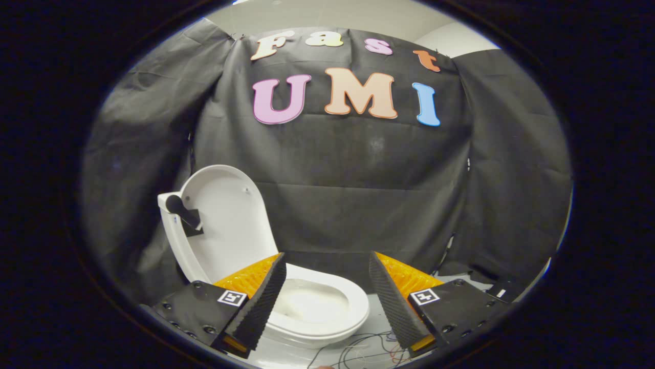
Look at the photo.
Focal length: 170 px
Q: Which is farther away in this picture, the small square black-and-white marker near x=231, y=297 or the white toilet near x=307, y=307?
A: Probably the white toilet.
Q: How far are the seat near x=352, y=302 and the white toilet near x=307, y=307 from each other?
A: Best guess: 20.9 centimetres.
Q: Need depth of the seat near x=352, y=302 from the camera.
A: That's 35.1 centimetres.
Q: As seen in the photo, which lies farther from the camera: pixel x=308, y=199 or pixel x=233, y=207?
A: Pixel x=308, y=199 is farther.
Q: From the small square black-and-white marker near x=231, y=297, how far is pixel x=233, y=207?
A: My estimate is 49.0 centimetres.
